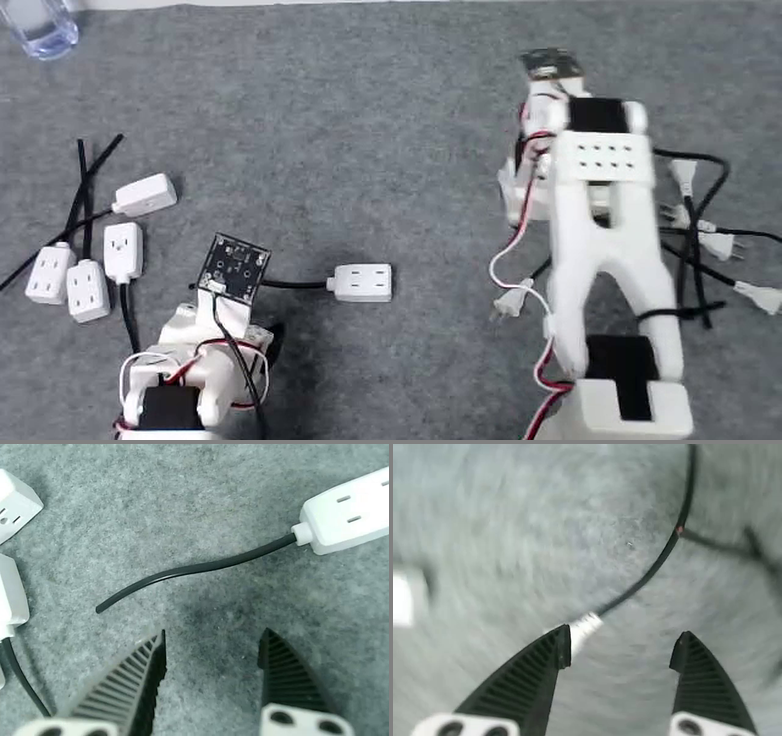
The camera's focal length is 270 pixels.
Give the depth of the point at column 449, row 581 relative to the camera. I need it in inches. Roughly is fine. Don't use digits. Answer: Eight inches
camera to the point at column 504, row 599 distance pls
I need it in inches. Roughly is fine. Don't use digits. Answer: Eight inches
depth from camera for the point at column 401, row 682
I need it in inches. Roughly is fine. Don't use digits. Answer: Nine inches
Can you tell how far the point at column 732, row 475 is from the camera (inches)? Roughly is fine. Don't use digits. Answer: Seven inches
